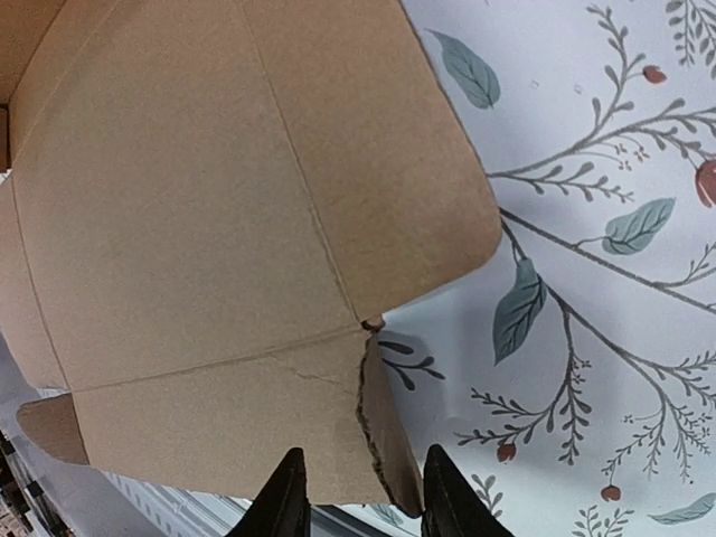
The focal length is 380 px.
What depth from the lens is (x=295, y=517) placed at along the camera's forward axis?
0.245ft

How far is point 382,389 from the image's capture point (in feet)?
0.372

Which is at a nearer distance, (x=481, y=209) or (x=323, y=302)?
(x=481, y=209)

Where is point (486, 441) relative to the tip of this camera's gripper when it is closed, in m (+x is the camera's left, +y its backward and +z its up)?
(-0.039, -0.015, -0.003)

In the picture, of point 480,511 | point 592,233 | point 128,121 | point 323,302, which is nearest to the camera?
point 480,511

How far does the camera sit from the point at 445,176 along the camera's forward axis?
0.318 ft

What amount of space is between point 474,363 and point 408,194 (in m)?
0.052

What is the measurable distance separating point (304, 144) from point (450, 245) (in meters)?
0.051

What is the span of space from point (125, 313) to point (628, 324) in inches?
7.95

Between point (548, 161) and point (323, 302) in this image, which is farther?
point (323, 302)

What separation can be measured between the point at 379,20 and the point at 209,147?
71mm

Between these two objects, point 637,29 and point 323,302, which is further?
point 323,302

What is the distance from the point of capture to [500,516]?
11.1 centimetres

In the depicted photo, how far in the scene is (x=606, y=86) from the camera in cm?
7.6

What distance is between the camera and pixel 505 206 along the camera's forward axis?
0.306ft

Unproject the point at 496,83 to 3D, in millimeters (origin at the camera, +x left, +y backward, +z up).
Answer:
(-35, -87, 47)

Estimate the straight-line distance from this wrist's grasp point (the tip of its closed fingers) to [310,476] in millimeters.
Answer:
53

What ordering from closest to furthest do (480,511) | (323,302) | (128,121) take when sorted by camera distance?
1. (480,511)
2. (323,302)
3. (128,121)

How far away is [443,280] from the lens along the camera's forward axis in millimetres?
103

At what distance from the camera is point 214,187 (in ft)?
0.409

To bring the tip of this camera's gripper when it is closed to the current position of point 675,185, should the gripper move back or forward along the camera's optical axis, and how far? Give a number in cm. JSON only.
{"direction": "back", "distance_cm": 2.0}

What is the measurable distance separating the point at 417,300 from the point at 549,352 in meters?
0.041

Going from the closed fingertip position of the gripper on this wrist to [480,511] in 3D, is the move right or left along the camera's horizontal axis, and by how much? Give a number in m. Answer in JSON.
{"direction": "right", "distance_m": 0.022}

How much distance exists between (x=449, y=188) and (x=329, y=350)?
0.061 meters

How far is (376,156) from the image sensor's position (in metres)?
0.102

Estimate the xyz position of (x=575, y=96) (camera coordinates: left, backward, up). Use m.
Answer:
(-0.055, -0.080, 0.043)

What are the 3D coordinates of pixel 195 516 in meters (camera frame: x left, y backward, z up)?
(0.102, -0.186, -0.155)
